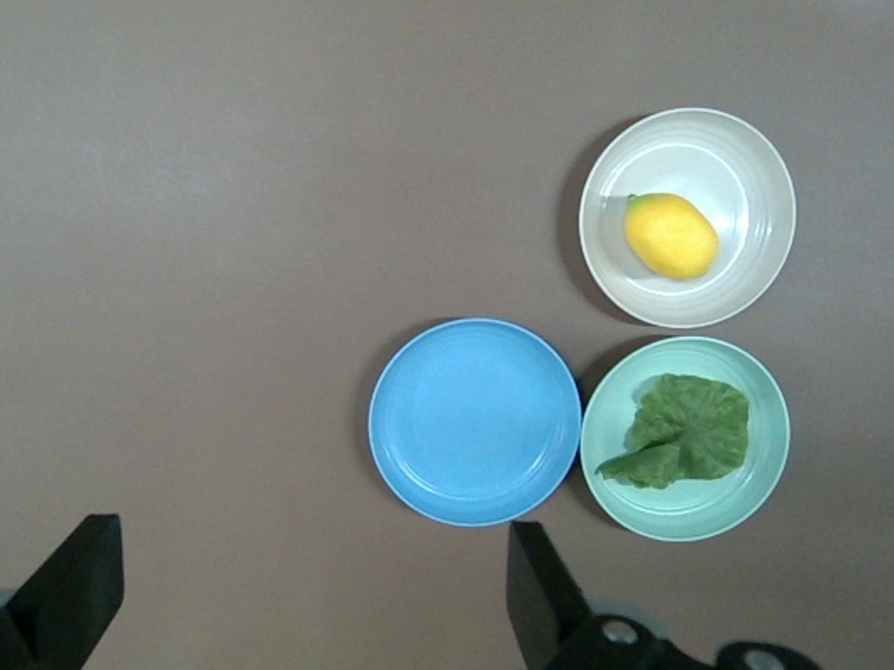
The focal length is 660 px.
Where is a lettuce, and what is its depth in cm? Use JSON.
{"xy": [688, 432], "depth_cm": 62.4}
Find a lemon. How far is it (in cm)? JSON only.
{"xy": [669, 234], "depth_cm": 57.3}
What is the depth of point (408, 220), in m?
0.62
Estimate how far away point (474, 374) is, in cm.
62.6
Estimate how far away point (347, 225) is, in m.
0.62
